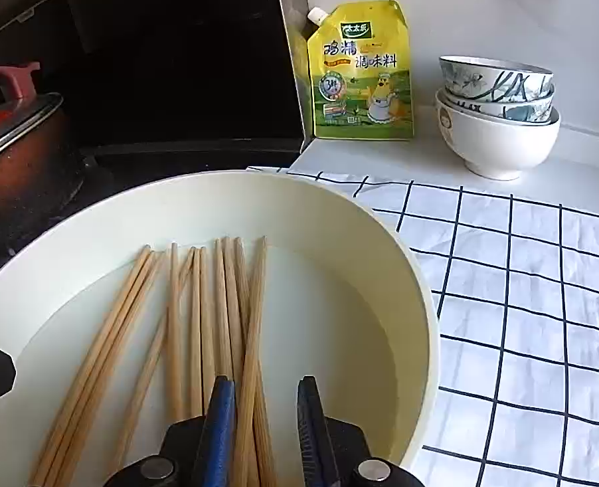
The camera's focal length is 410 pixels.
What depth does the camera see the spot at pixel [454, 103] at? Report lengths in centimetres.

Its depth is about 36.0 centimetres.

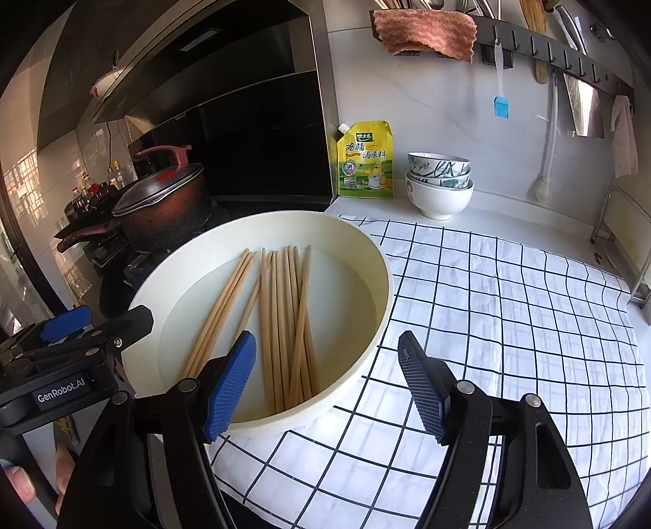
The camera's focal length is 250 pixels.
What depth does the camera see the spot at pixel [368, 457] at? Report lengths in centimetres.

Its depth is about 16.6 centimetres.

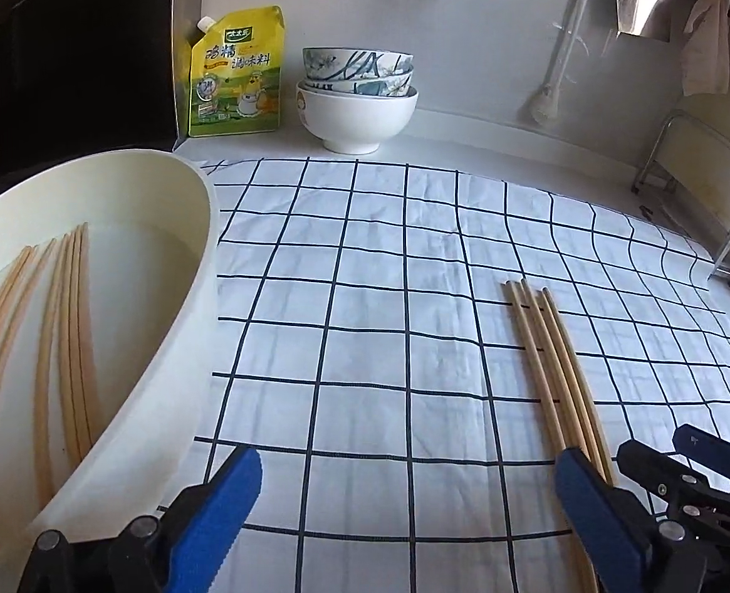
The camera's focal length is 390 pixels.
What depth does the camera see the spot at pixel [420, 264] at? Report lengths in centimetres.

Its depth is about 27.5 centimetres.

